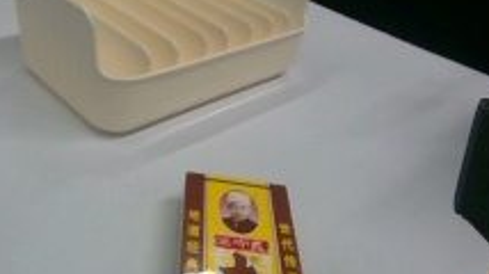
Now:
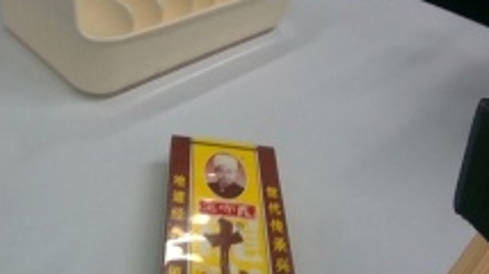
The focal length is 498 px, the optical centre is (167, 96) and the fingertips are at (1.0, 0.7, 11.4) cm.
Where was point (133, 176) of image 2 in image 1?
[148, 212]
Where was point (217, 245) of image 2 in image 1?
out of view
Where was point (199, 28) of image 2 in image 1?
[212, 71]
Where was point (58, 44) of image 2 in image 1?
[77, 83]
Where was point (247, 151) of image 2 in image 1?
[260, 189]
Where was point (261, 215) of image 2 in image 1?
[275, 251]
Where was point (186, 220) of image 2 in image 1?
[201, 253]
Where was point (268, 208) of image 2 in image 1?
[281, 244]
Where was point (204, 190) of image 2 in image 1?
[218, 225]
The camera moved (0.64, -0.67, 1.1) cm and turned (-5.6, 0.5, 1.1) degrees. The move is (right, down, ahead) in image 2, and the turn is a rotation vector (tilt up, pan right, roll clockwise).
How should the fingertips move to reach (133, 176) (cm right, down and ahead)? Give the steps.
Match in image 1: (148, 212)
Lens distortion: small
Corrected for the turn = (148, 212) rotated by (5.6, -0.5, -1.1) degrees = (146, 162)
Shift in y = 162 - 176 = -14 px
Pixels from centre = 162 - 96 = 66 px
Depth = (focal length * move down - pixels from centre * move ahead) / shift = (498 * (-0.67) - 66 * 1.1) / (-14) = (-333.66 - 72.6) / (-14) = -406.26 / (-14) = 29.0 cm
Right of the camera = (x - centre x) * depth / focal length = (133 - 167) * 29.0 / 498 = -2.0 cm
Down from the camera = (y - centre y) * depth / focal length = (176 - 96) * 29.0 / 498 = 4.7 cm
Offset = (right, down, depth) - fingertips = (-2.0, 4.7, 29.0) - (1.0, 0.7, 11.4) = (-3.0, 4.0, 17.6) cm
Between the fingers? no
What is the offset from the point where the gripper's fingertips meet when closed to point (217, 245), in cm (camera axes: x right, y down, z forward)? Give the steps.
Match in image 1: out of view, so can't triangulate
Estimated depth ≈ 22.2 cm
Right of the camera = (x - centre x) * depth / focal length = (217 - 167) * 22.2 / 498 = 2.2 cm
Down from the camera = (y - centre y) * depth / focal length = (245 - 96) * 22.2 / 498 = 6.6 cm
Offset = (right, down, depth) - fingertips = (2.2, 6.6, 22.2) - (1.0, 0.7, 11.4) = (1.2, 5.9, 10.8) cm
Between the fingers? no
